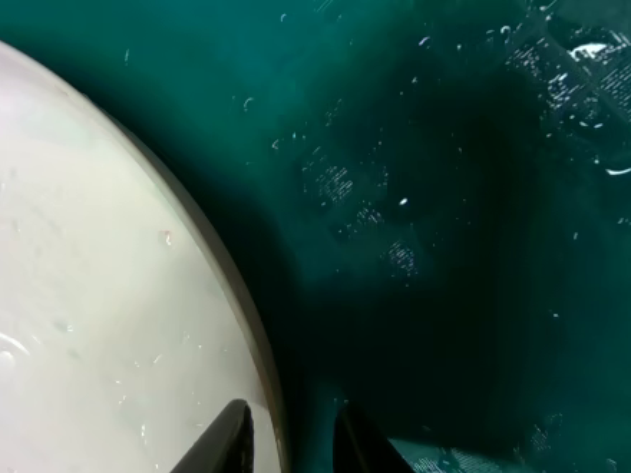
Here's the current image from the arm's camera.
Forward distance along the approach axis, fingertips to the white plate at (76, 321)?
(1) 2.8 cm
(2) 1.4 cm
(1)
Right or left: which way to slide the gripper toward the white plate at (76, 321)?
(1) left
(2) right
(1)
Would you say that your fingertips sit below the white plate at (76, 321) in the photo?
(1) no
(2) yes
(2)
